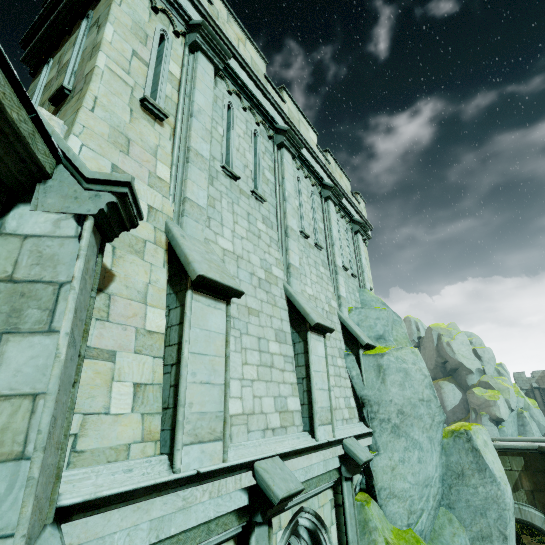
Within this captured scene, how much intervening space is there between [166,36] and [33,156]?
532 cm

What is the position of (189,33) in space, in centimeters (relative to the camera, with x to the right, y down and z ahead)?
(-179, -517, 695)

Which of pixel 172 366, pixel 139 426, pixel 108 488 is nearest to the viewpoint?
pixel 108 488

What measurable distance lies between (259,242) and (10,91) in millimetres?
5269

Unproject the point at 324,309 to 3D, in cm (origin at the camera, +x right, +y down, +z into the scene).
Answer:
(152, 108, 929)

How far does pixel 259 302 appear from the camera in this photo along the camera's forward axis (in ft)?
21.4

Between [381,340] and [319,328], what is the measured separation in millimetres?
4450

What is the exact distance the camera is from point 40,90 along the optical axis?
6.45 m

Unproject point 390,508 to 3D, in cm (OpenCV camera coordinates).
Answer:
(290, 580, 782)

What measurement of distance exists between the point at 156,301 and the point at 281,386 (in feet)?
10.2

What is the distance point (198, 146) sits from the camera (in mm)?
6029

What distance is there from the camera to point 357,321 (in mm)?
10769

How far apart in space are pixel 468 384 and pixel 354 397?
147ft

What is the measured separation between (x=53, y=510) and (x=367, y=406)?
25.7 feet

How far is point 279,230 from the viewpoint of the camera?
830 cm

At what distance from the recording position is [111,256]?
4038 mm

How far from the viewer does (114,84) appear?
199 inches

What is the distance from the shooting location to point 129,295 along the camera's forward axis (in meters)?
4.07

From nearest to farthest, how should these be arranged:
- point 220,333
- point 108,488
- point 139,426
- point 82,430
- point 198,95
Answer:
1. point 108,488
2. point 82,430
3. point 139,426
4. point 220,333
5. point 198,95

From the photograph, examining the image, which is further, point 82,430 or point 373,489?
point 373,489

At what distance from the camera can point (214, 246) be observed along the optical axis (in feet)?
19.2

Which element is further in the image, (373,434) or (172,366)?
(373,434)

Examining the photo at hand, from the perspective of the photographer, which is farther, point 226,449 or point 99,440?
point 226,449
